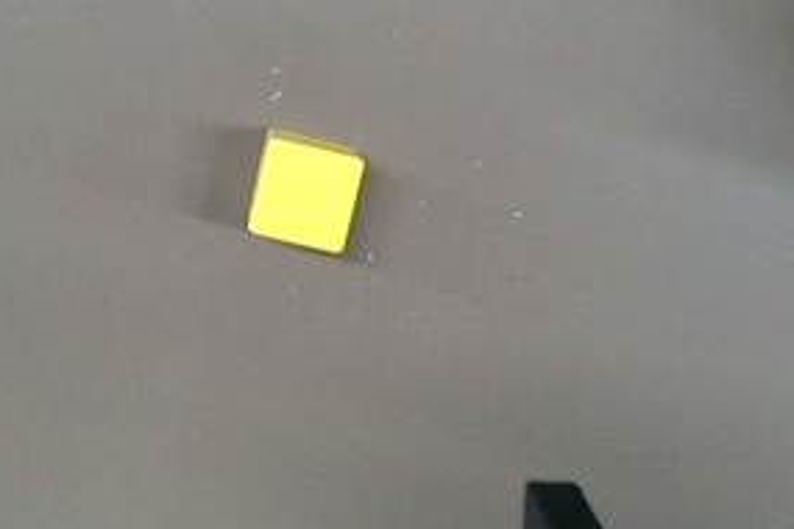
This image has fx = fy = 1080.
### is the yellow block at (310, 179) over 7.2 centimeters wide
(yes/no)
no

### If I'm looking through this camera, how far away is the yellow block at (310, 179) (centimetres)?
The yellow block at (310, 179) sits about 53.9 centimeters away.

